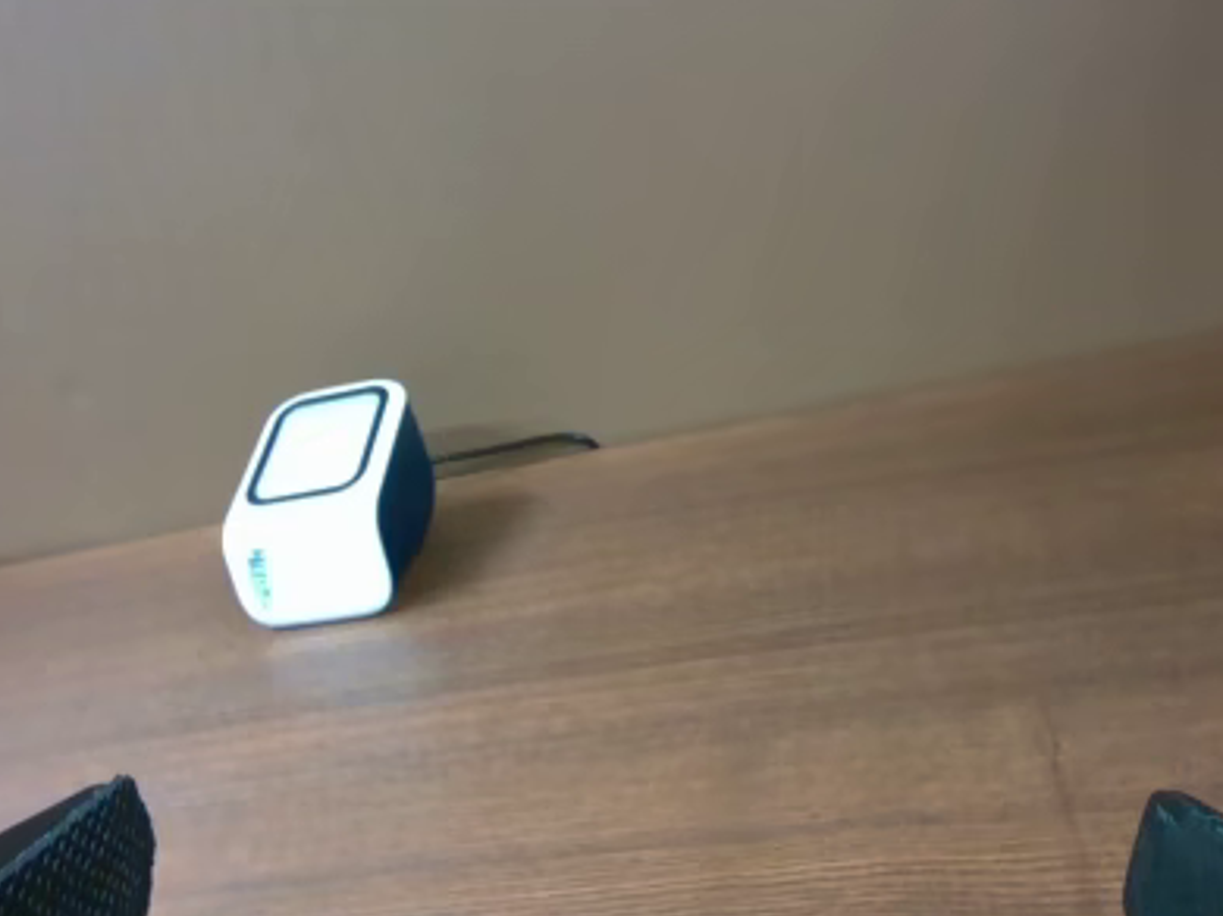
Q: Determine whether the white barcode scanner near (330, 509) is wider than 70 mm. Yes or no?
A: Yes
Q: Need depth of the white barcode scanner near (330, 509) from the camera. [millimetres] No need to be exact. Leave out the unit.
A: 510
